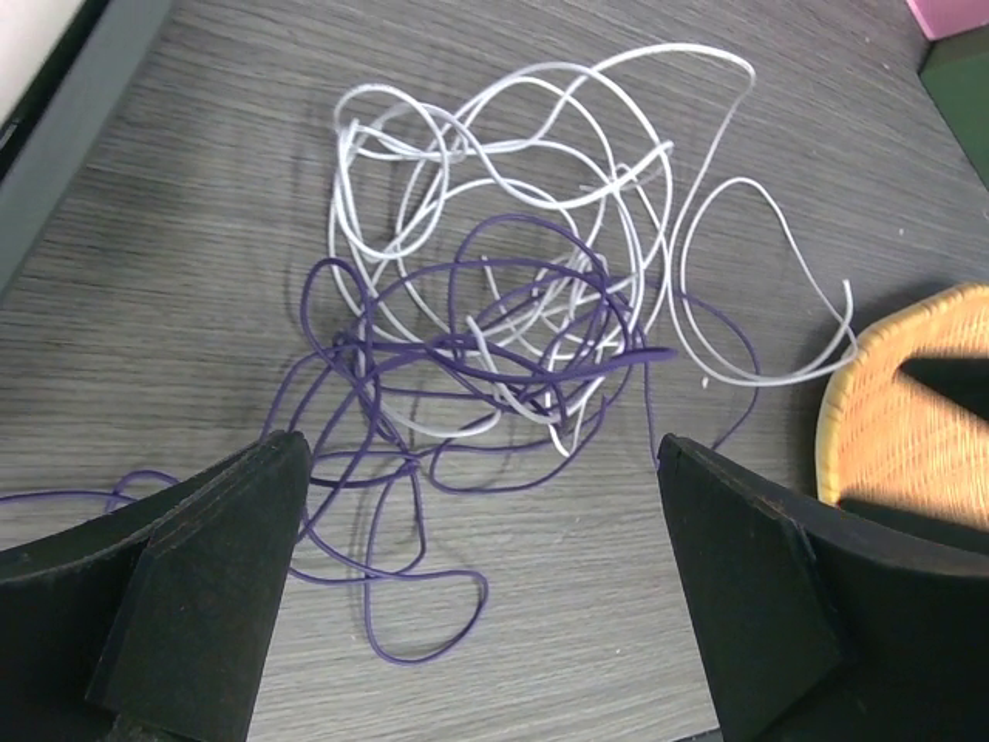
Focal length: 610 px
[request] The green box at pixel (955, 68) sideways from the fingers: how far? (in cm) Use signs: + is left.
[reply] -25.3
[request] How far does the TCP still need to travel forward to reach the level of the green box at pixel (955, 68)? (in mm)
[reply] 250
